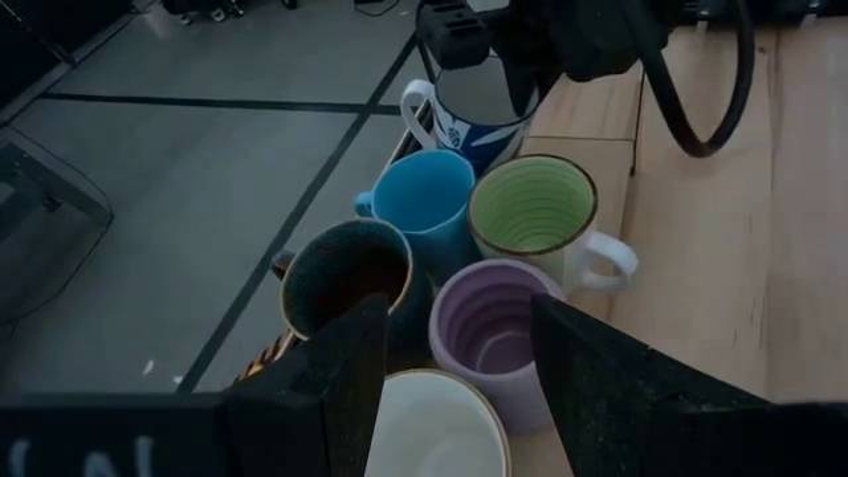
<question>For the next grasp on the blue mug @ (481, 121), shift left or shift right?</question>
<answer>Confirmed: right.</answer>
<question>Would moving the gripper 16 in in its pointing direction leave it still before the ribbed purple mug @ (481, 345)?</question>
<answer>no</answer>
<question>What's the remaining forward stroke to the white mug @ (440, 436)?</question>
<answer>Around 0.083 m forward.</answer>
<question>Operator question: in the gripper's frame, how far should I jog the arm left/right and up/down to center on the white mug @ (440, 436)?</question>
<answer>To center the white mug @ (440, 436) on the tool axis, the gripper moves 0.003 m left and 0.120 m down.</answer>
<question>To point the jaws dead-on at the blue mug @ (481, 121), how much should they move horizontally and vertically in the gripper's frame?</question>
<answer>To line the gripper up with the blue mug @ (481, 121) in its own frame, it should move 0.031 m right and 0.030 m up.</answer>
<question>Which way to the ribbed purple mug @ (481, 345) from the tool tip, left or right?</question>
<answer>right</answer>
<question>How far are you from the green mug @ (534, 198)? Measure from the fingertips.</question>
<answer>Roughly 0.231 m.</answer>
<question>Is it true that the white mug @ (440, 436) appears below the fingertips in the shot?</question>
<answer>Yes.</answer>
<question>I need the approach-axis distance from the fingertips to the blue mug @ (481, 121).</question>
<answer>Still 0.248 m.</answer>
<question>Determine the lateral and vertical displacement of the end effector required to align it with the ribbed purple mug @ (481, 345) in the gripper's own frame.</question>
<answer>It's 0.030 m right and 0.124 m down in the gripper's frame.</answer>
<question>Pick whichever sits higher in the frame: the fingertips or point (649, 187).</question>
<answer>Point (649, 187) is higher in the frame.</answer>
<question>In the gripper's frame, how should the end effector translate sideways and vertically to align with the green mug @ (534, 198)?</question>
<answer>The alignment correction needed for the green mug @ (534, 198) in the gripper's frame is 0.070 m right and 0.023 m down.</answer>
